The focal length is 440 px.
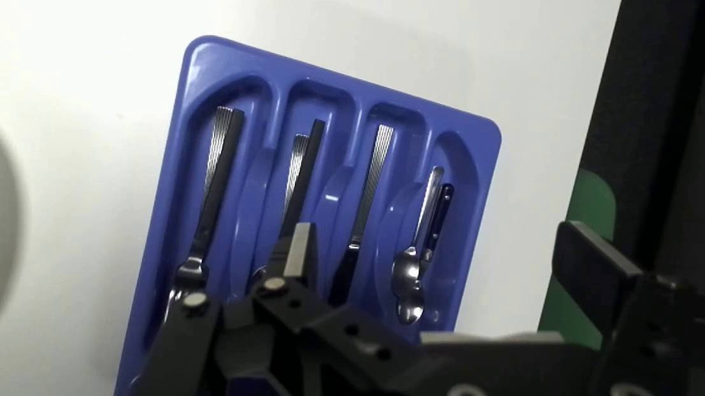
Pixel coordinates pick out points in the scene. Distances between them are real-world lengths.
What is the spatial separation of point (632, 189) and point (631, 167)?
7.2cm

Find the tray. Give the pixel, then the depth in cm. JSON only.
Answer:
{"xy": [360, 93], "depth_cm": 35.6}

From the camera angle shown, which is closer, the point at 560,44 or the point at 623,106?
the point at 560,44

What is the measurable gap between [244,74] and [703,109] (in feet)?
4.89

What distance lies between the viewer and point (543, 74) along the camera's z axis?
461 millimetres

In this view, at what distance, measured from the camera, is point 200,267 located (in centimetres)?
36.7

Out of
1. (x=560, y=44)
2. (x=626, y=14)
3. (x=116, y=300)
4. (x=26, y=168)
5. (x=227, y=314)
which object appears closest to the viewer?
(x=227, y=314)

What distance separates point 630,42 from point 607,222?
44.90 inches

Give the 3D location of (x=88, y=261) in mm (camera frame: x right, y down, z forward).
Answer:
(-213, 52, 352)

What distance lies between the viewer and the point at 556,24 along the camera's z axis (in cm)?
45.7

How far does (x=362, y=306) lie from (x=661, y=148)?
4.719 feet

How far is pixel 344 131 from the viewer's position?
37.2 cm

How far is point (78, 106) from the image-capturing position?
1.096ft

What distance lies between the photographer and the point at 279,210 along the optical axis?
0.39 metres

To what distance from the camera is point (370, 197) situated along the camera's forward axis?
412mm

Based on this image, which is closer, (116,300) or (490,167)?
(116,300)

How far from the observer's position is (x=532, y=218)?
0.48m

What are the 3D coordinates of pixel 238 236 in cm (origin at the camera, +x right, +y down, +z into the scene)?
(-9.9, 3.3, 37.7)
